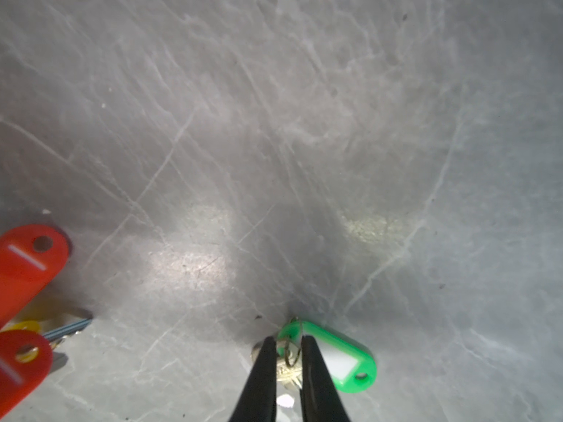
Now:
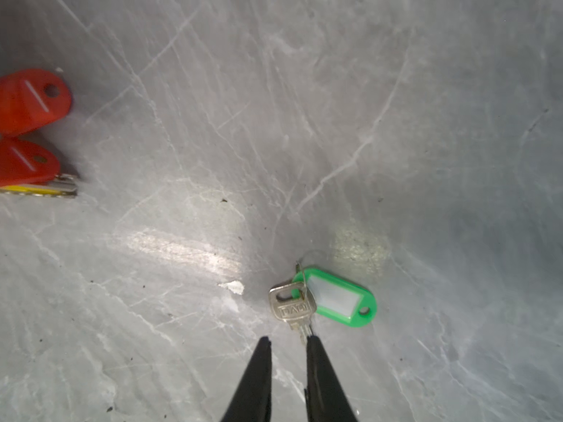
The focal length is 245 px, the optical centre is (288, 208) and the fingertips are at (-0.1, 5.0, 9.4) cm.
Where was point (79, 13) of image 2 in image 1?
[56, 146]
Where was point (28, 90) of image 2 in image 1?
[15, 254]
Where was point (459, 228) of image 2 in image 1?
[540, 300]
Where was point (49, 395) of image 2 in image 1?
out of view
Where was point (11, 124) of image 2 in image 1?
out of view
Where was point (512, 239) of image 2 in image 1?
out of view
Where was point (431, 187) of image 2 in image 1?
[503, 262]
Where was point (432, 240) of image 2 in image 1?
[509, 319]
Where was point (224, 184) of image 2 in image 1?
[255, 300]
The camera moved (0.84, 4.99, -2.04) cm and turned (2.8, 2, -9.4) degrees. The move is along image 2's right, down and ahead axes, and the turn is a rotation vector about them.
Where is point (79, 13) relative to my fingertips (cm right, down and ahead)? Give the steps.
In image 1: (56, 146)
Lens distortion: small, but non-square pixels can throw off triangulation
Estimated depth ≈ 10.9 cm
Right of the camera ≈ -9.3 cm
Down from the camera ≈ -8.2 cm
Offset = (right, down, depth) − fingertips = (-9.3, -8.2, 10.9) − (-0.1, 5.0, 9.4) = (-9.2, -13.2, 1.5) cm
Would the fingertips close on that exact spot? no
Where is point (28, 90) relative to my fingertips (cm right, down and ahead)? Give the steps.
In image 1: (15, 254)
Lens distortion: small
Corrected for the turn = (15, 254) rotated by (-2.8, -2, 9.4) degrees = (-12, 220)
Shift in y = 220 − 90 = 130 px
Pixels from centre = 220 − 208 = 12 px
Depth = (focal length × move down − pixels from centre × move ahead) ÷ shift = (245 × 4.99 − 12 × (-2.04)) ÷ 130 = (1222.55 − (-24.48)) ÷ 130 = 1247.03 ÷ 130 = 9.6 cm
Right of the camera ≈ -10.3 cm
Down from the camera ≈ -4.3 cm
Offset = (right, down, depth) − fingertips = (-10.3, -4.3, 9.6) − (-0.1, 5.0, 9.4) = (-10.2, -9.3, 0.2) cm
Would the fingertips close on that exact spot? no
